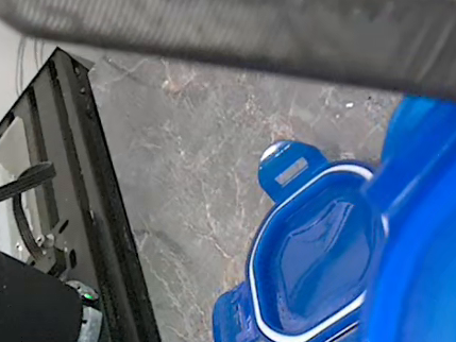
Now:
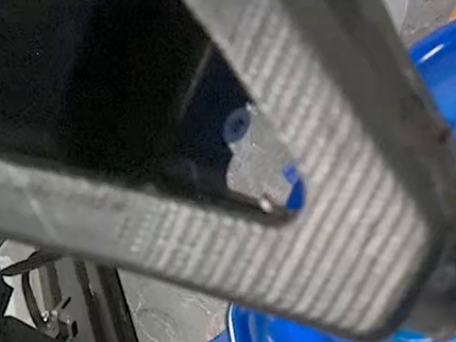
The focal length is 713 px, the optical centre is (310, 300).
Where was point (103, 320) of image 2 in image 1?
[105, 250]
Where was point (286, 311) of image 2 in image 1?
moved
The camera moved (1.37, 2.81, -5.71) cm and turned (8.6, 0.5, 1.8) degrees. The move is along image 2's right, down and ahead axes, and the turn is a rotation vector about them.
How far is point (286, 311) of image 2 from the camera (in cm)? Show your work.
In image 1: it moved, so can't triangulate
Estimated depth ≈ 8.0 cm
